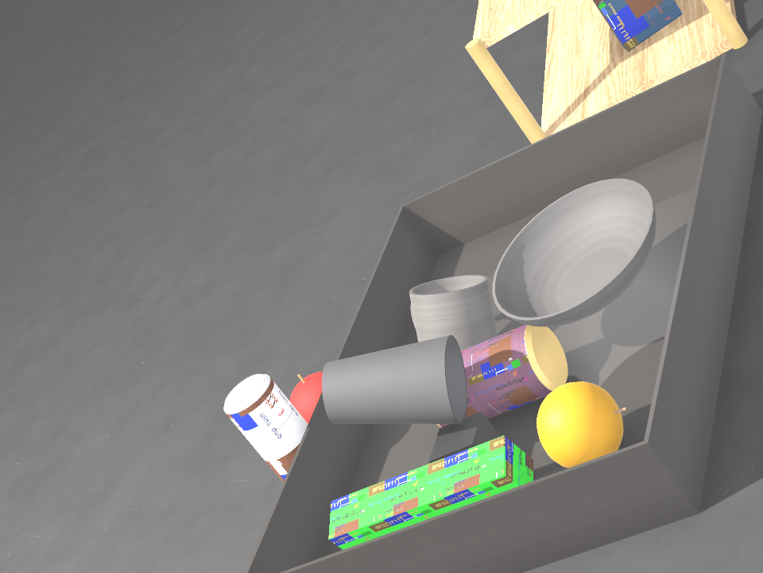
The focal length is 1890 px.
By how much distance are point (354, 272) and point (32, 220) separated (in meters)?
1.201

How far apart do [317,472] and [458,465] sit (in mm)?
203

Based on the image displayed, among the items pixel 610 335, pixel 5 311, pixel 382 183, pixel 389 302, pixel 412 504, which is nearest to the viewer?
pixel 412 504

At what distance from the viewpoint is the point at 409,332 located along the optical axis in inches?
77.34

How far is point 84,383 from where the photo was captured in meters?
2.446

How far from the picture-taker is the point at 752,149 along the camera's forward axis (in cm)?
181.8

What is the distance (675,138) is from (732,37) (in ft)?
0.602

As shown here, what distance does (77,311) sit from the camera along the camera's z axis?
2703mm

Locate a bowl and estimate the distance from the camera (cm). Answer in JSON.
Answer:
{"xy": [576, 254], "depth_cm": 173.0}

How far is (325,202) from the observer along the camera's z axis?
8.009ft

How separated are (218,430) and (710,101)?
64.0 cm

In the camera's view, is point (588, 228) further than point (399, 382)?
Yes

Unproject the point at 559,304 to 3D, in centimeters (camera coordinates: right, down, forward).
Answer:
(15.9, 1.6, 169.3)

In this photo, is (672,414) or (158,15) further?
(158,15)

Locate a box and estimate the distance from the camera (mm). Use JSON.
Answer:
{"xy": [428, 492], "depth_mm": 1583}

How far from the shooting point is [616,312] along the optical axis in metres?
1.733

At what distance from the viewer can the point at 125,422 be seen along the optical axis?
225.6 centimetres

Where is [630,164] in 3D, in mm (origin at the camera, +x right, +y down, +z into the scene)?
(258, -126, 1952)

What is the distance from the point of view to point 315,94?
2.844 metres
